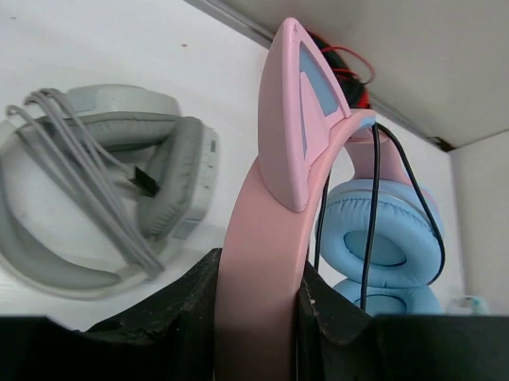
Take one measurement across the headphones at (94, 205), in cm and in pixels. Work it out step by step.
Real size ≈ 17.4 cm
Endpoints: (94, 86), (94, 297)
Size in pixels = 297 − 86 = 211 px
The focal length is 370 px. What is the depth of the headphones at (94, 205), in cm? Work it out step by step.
Depth = focal length × real size / size in pixels = 370 × 17.4 / 211 = 30.5 cm
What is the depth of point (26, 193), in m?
0.325
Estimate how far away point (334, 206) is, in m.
0.227
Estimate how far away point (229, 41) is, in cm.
51.3
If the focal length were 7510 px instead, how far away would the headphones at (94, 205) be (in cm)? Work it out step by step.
Depth = focal length × real size / size in pixels = 7510 × 17.4 / 211 = 619.3 cm
